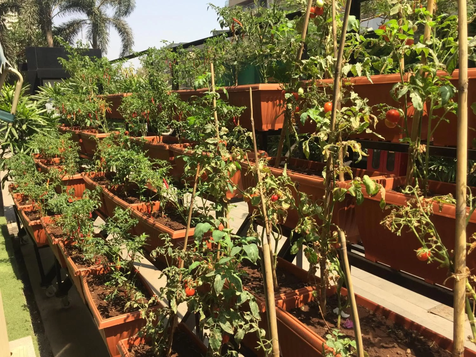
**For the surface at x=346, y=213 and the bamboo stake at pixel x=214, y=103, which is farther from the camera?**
the bamboo stake at pixel x=214, y=103

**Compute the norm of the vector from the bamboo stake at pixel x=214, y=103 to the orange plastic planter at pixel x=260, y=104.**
41 centimetres

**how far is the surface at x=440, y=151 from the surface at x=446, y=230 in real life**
56 centimetres

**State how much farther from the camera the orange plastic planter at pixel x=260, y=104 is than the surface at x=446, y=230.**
123 centimetres

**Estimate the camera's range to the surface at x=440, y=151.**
315 centimetres

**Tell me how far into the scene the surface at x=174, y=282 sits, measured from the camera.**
355 centimetres

